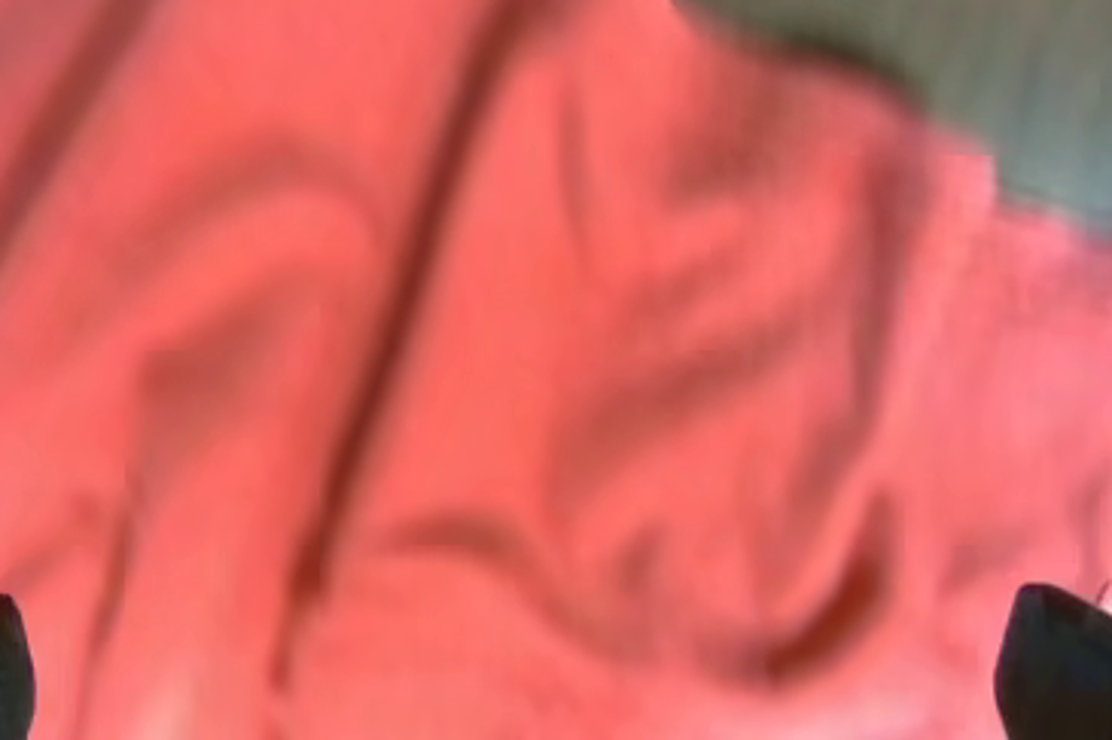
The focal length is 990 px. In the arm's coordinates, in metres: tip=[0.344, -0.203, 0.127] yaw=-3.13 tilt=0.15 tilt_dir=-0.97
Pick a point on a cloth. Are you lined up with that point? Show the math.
Cloth: pixel (214, 266)
Spot straight below the gripper: (561, 285)
Error right in the image ≈ -0.081 m
Error up in the image ≈ 0.002 m
Image right, in the arm's axes = (cos(yaw), sin(yaw)) = (cos(-3.13), sin(-3.13)) = (-1.000, -0.012)
Image up, in the arm's axes = (-sin(yaw), cos(yaw)) = (0.012, -1.000)
Move = error right × image right + error up × image up = -0.081 × (-1.000, -0.012) + 0.002 × (0.012, -1.000) = (0.081, -0.001) m
Goal = tip + move = (0.344, -0.203) + (0.081, -0.001) = (0.425, -0.204) m
Length of the move = √(0.081² + (-0.001)²) = 0.081 m
Lined up (within 0.02 m)? 0.081 ≥ 0.02, so no
